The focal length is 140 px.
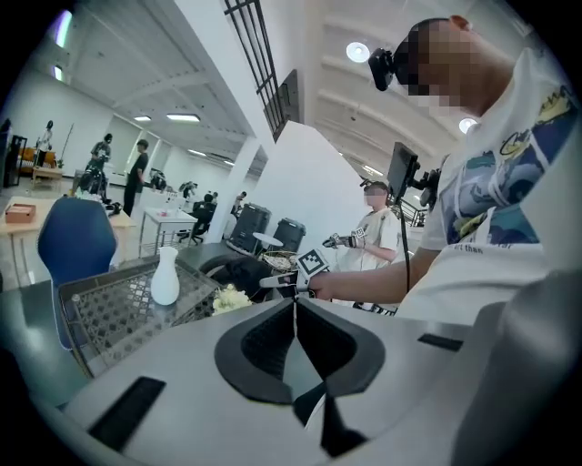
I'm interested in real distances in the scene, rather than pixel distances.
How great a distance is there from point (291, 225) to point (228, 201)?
134.5 cm

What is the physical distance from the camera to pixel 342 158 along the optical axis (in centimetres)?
324.1

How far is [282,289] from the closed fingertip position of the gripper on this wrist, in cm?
28.3

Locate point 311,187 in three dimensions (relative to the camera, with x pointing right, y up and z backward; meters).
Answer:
(0.489, 1.102, -3.304)

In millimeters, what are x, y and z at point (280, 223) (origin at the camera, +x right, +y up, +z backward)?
(-228, 161, -2776)

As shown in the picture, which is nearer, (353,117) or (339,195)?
(339,195)

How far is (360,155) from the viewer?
6.272 m

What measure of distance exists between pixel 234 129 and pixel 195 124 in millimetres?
1410

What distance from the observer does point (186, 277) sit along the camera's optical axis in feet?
1.822

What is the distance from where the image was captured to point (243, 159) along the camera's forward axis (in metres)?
2.556

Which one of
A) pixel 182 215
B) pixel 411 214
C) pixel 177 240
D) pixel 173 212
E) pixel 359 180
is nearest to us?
pixel 173 212

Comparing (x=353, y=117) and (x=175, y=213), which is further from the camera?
(x=353, y=117)

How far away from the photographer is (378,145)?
4.874m

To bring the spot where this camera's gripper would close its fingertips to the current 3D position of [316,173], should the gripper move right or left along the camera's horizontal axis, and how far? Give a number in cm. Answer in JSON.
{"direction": "right", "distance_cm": 62.5}

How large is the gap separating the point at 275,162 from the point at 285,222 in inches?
68.44

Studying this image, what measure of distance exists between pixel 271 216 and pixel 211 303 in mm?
2951

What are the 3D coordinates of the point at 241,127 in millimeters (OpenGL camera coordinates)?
(-1165, 2400, -2642)

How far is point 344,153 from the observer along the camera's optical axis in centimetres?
630.3

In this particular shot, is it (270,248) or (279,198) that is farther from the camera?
(279,198)

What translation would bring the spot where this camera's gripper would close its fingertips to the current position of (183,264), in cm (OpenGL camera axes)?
(-59.9, -12.7, -51.5)

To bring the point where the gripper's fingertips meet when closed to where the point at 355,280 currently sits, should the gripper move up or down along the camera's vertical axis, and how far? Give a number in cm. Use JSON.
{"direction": "down", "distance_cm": 7.5}

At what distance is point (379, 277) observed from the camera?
0.317 m

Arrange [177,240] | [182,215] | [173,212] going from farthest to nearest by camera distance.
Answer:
[177,240], [182,215], [173,212]

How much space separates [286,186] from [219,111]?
2.292 meters

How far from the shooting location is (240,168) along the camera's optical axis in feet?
8.409

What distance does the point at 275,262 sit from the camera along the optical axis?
183.9 cm

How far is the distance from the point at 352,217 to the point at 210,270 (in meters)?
3.289
